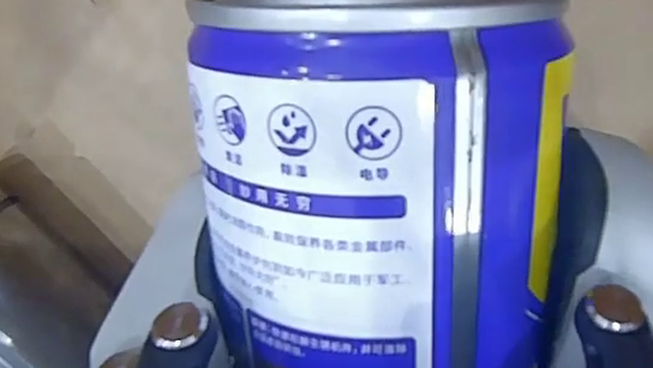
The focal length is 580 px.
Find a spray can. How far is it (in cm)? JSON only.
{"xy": [379, 64], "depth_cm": 6.5}
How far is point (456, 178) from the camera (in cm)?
7.0
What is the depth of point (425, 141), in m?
0.07
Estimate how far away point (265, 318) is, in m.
0.08
